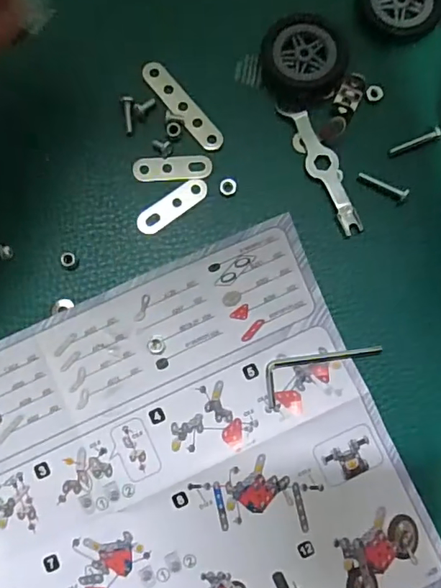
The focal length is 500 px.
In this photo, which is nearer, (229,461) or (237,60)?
(229,461)

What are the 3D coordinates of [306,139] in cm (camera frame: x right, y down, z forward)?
(3.7, -6.7, 22.1)

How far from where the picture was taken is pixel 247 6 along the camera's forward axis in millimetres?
229

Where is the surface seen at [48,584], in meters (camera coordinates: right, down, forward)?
(-0.069, 0.116, 0.193)

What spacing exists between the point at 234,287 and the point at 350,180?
0.070 meters

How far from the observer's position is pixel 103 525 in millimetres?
196

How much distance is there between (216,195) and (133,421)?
103mm

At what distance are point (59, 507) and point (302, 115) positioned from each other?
0.641 feet

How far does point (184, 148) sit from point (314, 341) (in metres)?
0.101

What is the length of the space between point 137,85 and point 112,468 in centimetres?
16.4

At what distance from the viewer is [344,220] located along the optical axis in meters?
0.217

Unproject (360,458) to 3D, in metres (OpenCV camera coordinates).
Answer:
(0.058, 0.068, 0.206)

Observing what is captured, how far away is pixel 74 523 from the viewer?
0.197 m

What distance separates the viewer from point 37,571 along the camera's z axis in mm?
193

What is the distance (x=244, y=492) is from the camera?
0.663ft

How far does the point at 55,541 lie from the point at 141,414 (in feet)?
0.201

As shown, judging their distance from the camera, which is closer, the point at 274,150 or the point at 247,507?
the point at 247,507

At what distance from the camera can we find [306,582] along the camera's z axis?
0.198 m

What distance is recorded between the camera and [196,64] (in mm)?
226

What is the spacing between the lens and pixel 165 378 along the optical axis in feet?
0.680
